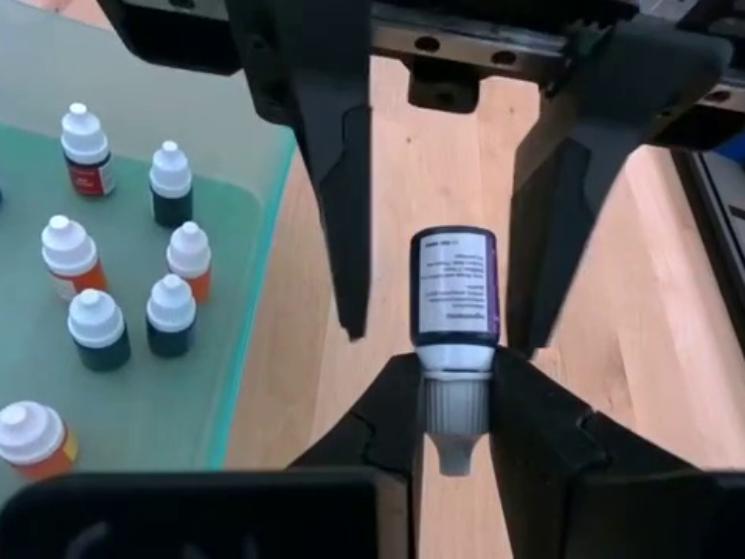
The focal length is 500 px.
**Grasp planning: width of the white cap near <97, 325>? Spell it out.**
two centimetres

**How far is the white cap near <97, 325> from me, looking through this camera? Spell it out.**
nineteen centimetres

